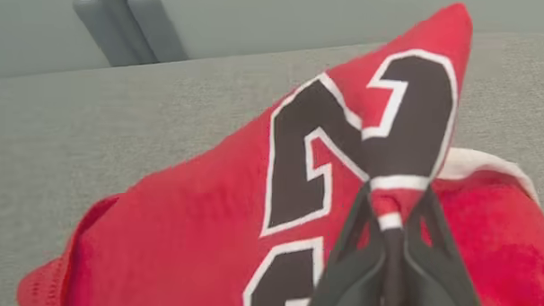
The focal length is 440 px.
Question: Where along the depth axis is the white hem seen at (487, 161), counting from the camera in cm? Leave out the unit.
Answer: 19.0

Question: From the camera's point of view, which is nearer: the spot at pixel (81, 177) or the spot at pixel (534, 132)?
Answer: spot at pixel (534, 132)

Question: Depth reading at the spot at pixel (538, 244) in cm? Leave out the unit.
Answer: 18.7

Question: How far is the white hem seen at (487, 161) away from the spot at pixel (81, 177) in cm? Leave out the unit.
Answer: 24.3

Question: How much more distant from the viewpoint is the spot at pixel (112, 122) than the spot at pixel (40, 231) in cm? Leave out the unit.
Answer: 5.4

Question: Could you estimate how far the spot at pixel (528, 99) is from the camera in cm? Leave out the unit.
Answer: 28.8

Question: Determine whether the spot at pixel (206, 30) is positioned at a distance of less than 200 cm from the camera.
Answer: yes

